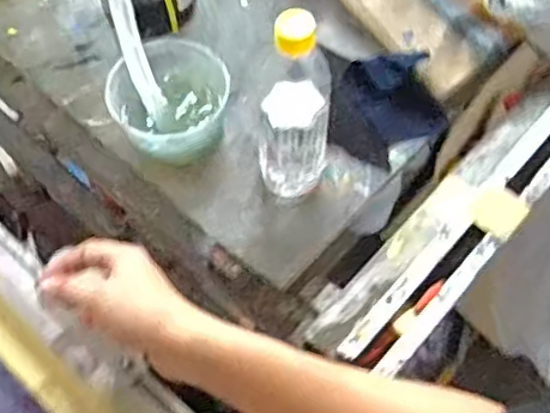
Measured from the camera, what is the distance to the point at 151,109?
73.4 cm

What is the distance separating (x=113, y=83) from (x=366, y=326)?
340 mm

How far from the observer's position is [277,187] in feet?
2.384

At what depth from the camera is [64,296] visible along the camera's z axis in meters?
0.545

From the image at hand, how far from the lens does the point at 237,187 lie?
0.719m

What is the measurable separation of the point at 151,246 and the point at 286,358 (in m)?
0.372

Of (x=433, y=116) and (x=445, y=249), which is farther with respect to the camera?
(x=433, y=116)

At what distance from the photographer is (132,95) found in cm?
73.0

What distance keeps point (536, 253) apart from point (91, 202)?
0.596 meters

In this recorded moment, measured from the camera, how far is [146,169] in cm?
74.9

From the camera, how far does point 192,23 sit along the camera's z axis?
835mm

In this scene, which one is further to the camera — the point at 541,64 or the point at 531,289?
the point at 531,289

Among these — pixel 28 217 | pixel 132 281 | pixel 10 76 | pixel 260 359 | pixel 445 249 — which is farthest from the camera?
pixel 28 217

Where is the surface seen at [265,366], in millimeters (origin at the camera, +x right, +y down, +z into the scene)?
(-6, 104, 483)

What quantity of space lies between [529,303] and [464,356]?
0.478 meters

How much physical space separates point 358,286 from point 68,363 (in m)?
0.261

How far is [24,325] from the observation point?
0.632 m

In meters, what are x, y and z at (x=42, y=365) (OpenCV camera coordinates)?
(-0.189, 0.130, 0.619)

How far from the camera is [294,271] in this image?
0.687 metres

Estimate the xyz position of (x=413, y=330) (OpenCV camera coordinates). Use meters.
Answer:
(0.120, 0.108, 0.630)

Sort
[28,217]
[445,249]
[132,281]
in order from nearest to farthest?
[132,281]
[445,249]
[28,217]

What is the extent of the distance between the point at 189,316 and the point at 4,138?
0.557 metres
